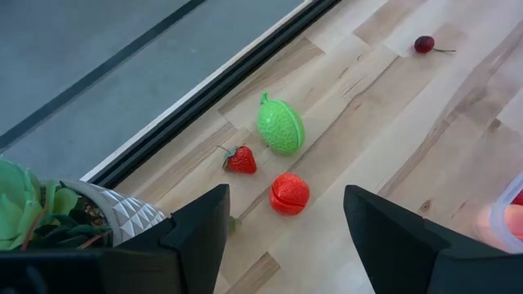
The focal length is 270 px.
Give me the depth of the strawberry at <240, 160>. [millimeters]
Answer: Roughly 302 mm
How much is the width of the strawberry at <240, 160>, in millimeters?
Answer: Roughly 34 mm
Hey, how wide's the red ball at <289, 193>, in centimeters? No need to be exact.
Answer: Roughly 4 cm
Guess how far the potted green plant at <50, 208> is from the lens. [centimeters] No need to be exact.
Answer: Roughly 17 cm
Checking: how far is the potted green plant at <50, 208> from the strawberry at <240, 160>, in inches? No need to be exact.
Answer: Roughly 7 in
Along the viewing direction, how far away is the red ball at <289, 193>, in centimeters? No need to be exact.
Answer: Roughly 27 cm
